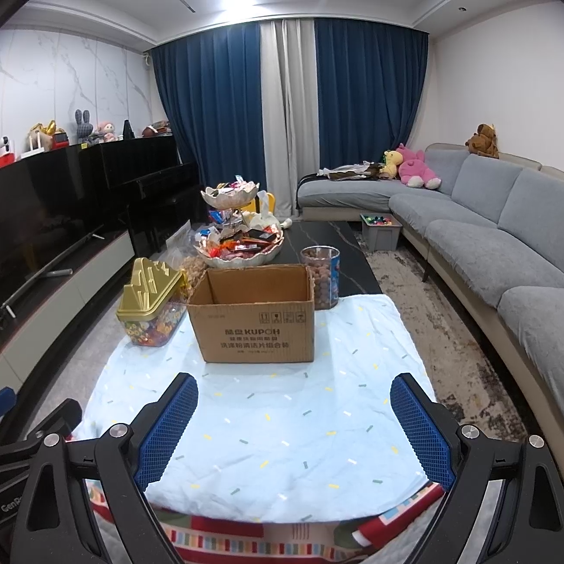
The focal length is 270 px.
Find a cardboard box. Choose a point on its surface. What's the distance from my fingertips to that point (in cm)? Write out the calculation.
Where the fingertips would meet: at (296, 372), depth ≈ 12.9 cm
Cardboard box: at (255, 314), depth ≈ 46.2 cm
Ahead = object depth - fingertip depth = 46.2 - 12.9 = 33.3 cm
Right of the fingertips ≈ -6.9 cm
Down from the fingertips ≈ -1.0 cm
Straight-line distance = √(ahead² + right² + down²) = √(33.3² + (-6.9)² + (-1.0)²) = 34.0 cm
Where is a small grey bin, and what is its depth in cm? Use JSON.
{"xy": [380, 237], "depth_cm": 185.6}
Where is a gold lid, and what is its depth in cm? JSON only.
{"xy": [154, 280], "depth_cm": 58.6}
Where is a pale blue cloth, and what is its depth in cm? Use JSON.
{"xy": [303, 441], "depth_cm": 38.6}
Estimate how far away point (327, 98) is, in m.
2.183
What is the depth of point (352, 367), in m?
0.513
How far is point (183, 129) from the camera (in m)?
2.328
